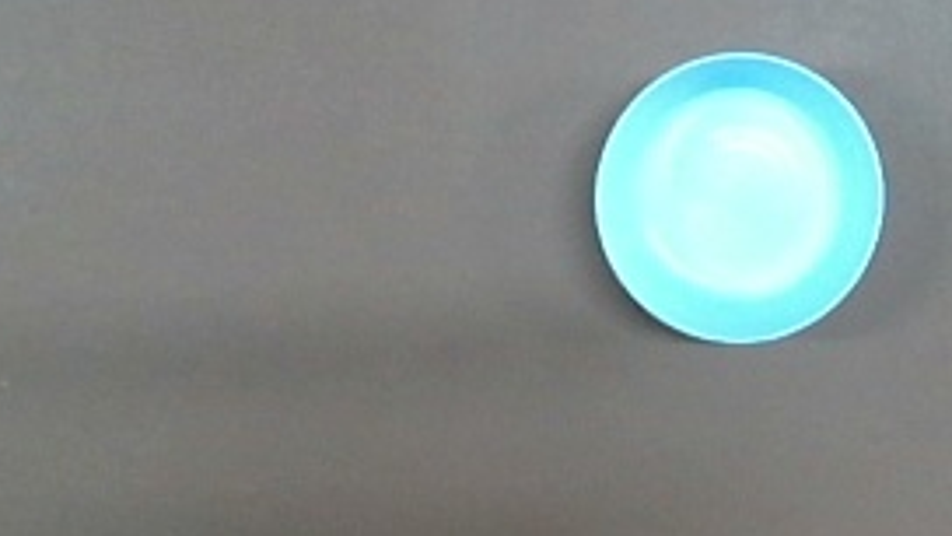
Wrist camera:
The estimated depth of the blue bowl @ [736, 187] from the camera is 59.6 cm.
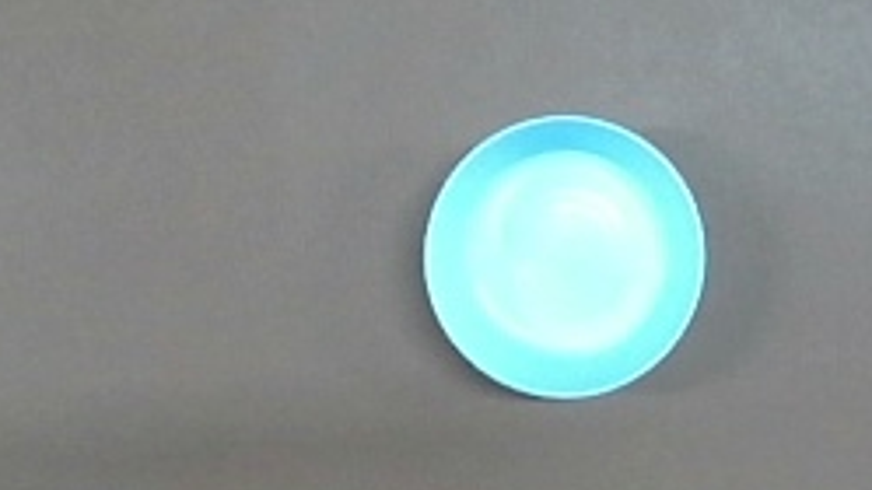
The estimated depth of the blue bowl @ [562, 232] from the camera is 61.0 cm.
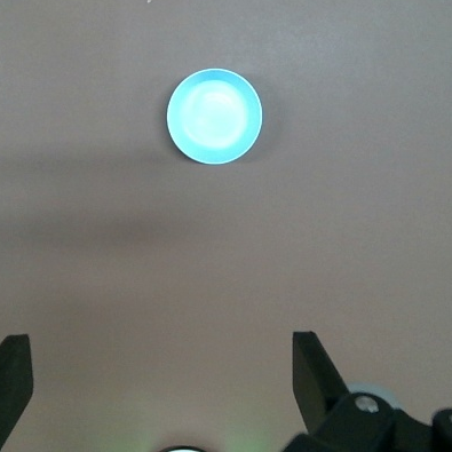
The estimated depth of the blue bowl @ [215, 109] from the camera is 59.1 cm.
